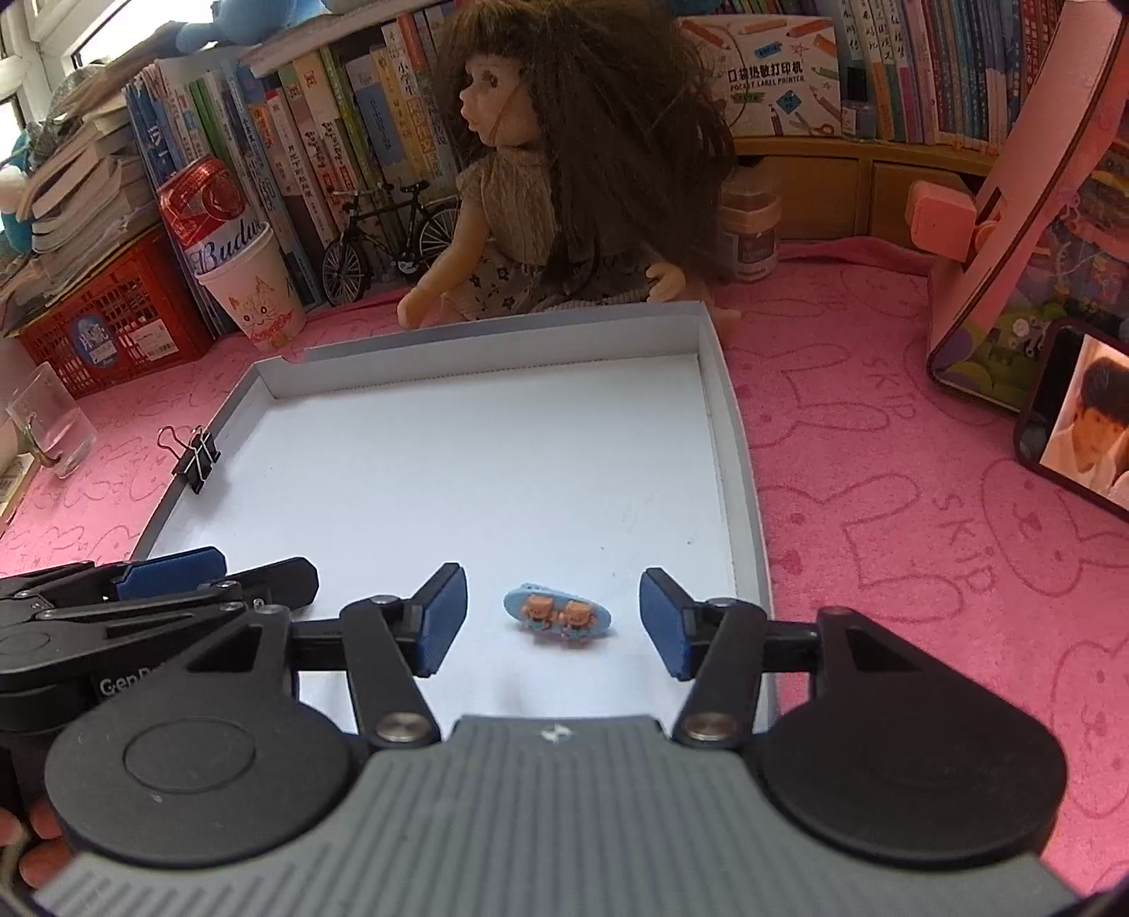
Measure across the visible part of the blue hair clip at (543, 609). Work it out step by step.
Actual size ≈ 3.9 cm
Opposite edges: (504, 599), (609, 628)
Size in the image = √((609 − 504)² + (628 − 599)²) = 109 px
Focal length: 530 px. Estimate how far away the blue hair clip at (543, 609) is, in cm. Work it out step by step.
Depth = focal length × actual size / size in the image = 530 × 3.9 / 109 = 19.0 cm
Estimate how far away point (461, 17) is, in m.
0.217
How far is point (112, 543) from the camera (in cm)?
27.3
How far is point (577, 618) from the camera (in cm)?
17.4
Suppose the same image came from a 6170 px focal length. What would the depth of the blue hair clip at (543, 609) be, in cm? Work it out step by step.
Depth = focal length × actual size / size in the image = 6170 × 3.9 / 109 = 220.8 cm
